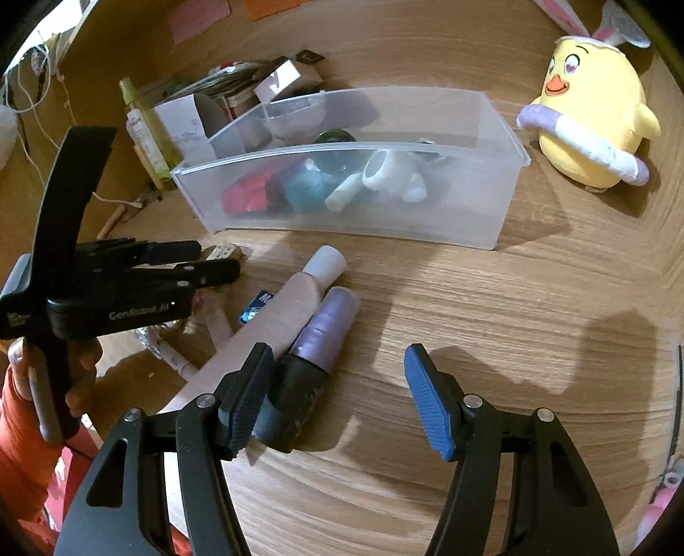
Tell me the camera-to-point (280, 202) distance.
18.4 cm.
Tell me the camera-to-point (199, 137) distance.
28.4 cm.
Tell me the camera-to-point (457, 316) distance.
13.7 cm.
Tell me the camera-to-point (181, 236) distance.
25.2 cm.
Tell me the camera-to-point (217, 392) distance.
8.0 cm.
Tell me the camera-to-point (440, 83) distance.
25.9 cm.
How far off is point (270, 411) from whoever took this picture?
10.2 cm.
